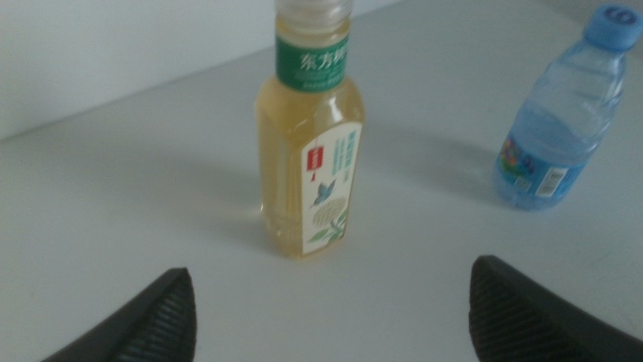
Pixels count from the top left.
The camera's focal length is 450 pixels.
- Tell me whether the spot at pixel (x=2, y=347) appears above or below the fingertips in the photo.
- below
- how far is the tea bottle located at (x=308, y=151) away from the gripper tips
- 16 centimetres
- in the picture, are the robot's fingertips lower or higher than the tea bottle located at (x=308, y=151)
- lower
